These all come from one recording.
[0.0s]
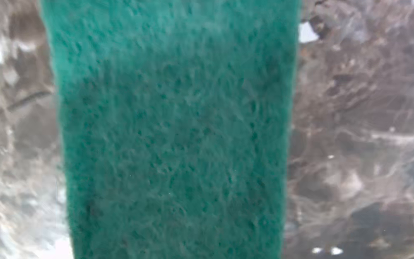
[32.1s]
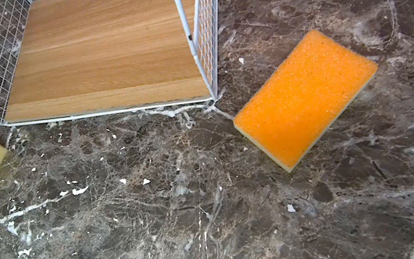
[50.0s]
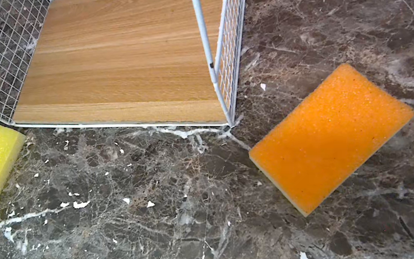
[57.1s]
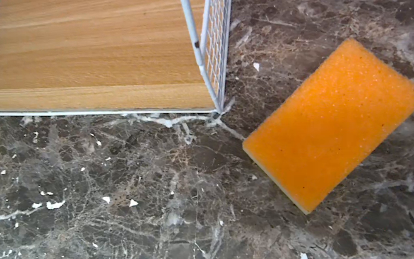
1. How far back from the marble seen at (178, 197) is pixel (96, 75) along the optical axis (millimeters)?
39 mm.
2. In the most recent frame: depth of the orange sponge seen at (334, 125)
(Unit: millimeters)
220 mm.
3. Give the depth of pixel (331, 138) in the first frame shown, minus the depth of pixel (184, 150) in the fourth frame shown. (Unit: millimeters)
-150 mm.
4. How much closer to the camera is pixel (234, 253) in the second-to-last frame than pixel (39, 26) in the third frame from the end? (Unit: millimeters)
162 mm.
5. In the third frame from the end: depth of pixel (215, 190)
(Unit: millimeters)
278 mm.
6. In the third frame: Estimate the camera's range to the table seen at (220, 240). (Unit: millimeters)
253 mm.
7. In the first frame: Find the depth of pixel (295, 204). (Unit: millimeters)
109 mm.
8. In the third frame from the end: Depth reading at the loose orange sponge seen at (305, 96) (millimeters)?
271 mm.
